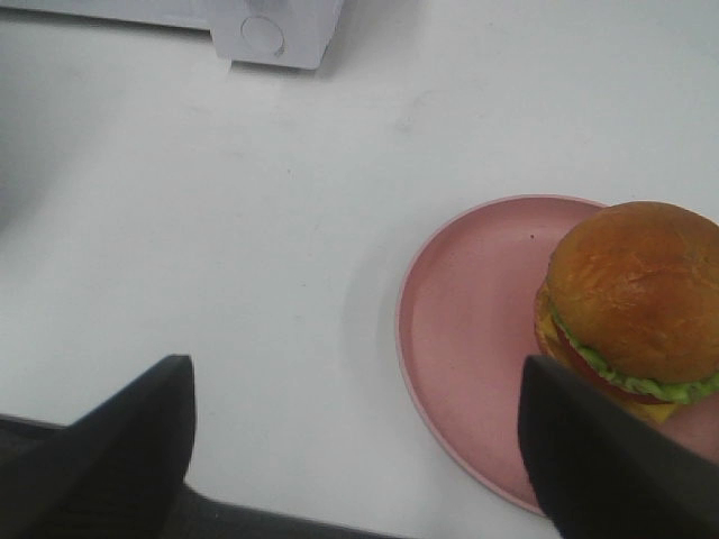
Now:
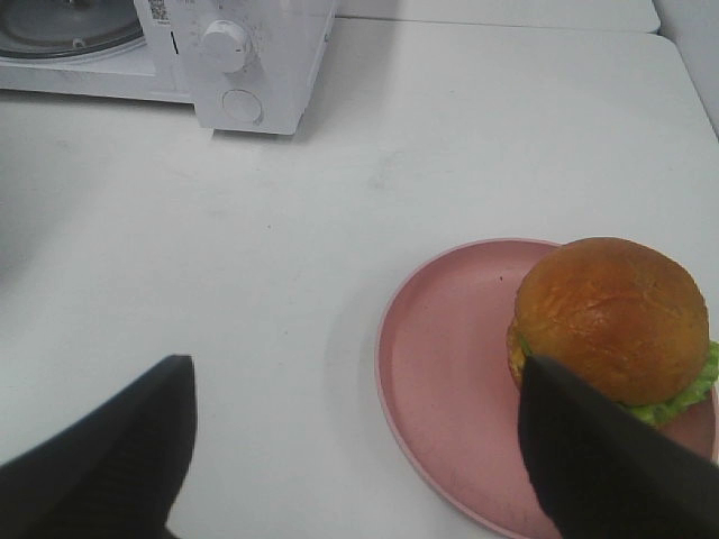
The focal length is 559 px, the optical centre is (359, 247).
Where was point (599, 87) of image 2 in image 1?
[653, 25]
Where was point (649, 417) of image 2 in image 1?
[683, 395]
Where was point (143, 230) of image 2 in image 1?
[157, 169]
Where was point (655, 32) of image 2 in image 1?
out of view
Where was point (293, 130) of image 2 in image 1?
[317, 64]
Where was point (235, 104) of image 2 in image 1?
[254, 34]
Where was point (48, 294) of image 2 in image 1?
[61, 233]
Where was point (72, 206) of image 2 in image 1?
[84, 139]
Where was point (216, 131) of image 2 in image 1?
[234, 63]
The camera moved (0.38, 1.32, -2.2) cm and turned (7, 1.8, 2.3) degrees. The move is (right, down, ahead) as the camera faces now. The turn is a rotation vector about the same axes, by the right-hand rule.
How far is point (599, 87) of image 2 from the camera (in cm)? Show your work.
Same point in image 1: (653, 25)
Lens distortion: small
Corrected for the turn = (653, 25) rotated by (-7, -1.8, -2.3) degrees = (612, 93)
Disparity in x = 612 - 599 = 13 px
Pixels from centre = 612 - 359 = 253 px
Depth = (focal length * move right - pixels from centre * move ahead) / disparity = (559 * 0.38 - 253 * (-2.2)) / 13 = (212.42 - (-556.6)) / 13 = 769.02 / 13 = 59.2 cm
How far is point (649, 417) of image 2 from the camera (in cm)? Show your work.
Same point in image 1: (683, 395)
Lens distortion: small
Corrected for the turn = (683, 395) rotated by (-7, -1.8, -2.3) degrees = (679, 454)
Disparity in y = 454 - 417 = 37 px
Pixels from centre = 454 - 247 = 207 px
Depth = (focal length * move down - pixels from centre * move ahead) / disparity = (559 * 1.32 - 207 * (-2.2)) / 37 = (737.88 - (-455.4)) / 37 = 1193.28 / 37 = 32.3 cm
